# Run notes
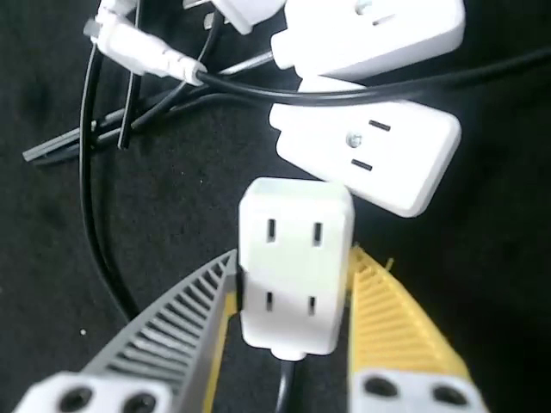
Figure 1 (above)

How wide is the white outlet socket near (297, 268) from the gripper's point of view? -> 3.2cm
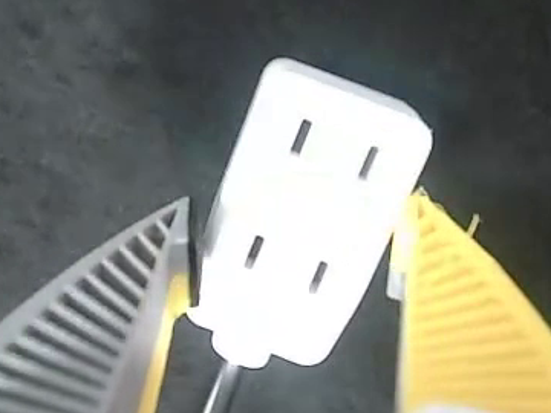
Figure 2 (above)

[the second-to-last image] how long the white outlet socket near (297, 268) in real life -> 5.6cm
